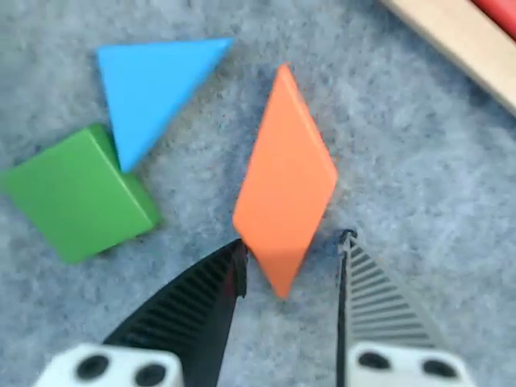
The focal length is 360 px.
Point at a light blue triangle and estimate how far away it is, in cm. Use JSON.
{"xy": [151, 78], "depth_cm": 9.6}
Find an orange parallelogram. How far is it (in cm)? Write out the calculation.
Position in the image: (291, 176)
Opposite edges: (247, 169), (330, 195)
Apparent size = sqrt((330 - 247)^2 + (195 - 169)^2) = 87 px
Physical size: about 2.5 cm
Distance from the camera = focal length * physical size / apparent size = 360 * 2.5 / 87 = 10.3 cm
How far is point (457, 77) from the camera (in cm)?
9.9
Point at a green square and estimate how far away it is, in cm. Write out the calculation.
Position in the image: (86, 205)
Opposite edges: (51, 148), (106, 247)
Apparent size = sqrt((106 - 51)^2 + (247 - 148)^2) = 113 px
Physical size: about 3.4 cm
Distance from the camera = focal length * physical size / apparent size = 360 * 3.4 / 113 = 10.8 cm
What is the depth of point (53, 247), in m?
0.118
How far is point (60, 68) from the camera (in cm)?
10.5
